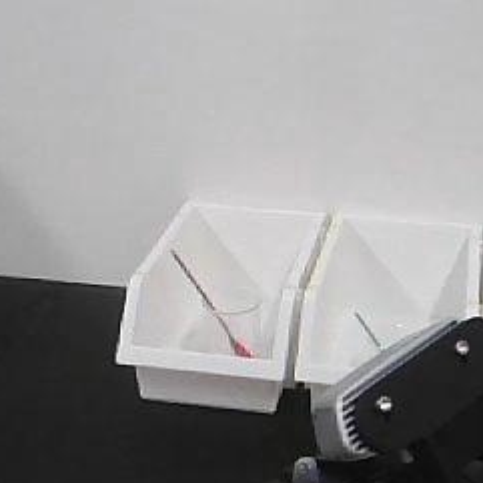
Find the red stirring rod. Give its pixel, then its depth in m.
(239, 349), 0.994 m
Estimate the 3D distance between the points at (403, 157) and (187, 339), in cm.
29.0
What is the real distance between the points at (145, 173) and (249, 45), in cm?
18.4
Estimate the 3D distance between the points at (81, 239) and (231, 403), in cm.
31.5
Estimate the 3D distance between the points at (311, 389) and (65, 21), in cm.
46.1
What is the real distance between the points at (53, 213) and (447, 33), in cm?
47.5
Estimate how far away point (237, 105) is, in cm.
101.7
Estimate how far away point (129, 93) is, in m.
1.027
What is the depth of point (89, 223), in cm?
109.7
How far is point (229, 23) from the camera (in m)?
0.980
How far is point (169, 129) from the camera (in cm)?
103.8
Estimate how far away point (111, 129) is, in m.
1.047
